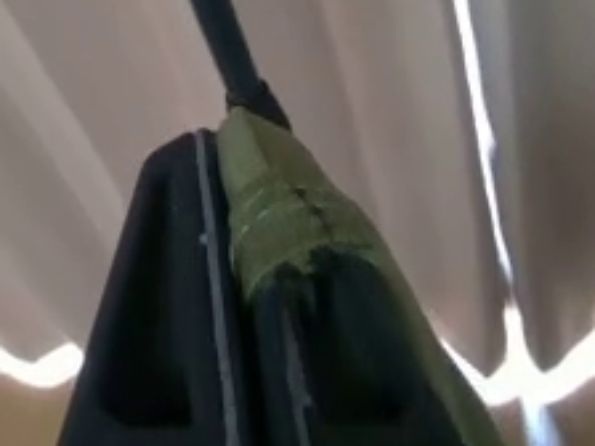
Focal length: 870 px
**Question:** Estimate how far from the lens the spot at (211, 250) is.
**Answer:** Approximately 106mm.

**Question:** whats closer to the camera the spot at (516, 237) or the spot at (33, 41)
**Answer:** The spot at (33, 41).

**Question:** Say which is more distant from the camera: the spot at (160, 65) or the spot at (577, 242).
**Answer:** The spot at (577, 242).

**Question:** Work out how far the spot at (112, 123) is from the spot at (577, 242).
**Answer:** Approximately 554mm.

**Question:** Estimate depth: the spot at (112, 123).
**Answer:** Approximately 963mm.

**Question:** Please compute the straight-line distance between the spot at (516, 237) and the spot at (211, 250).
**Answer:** Approximately 951mm.

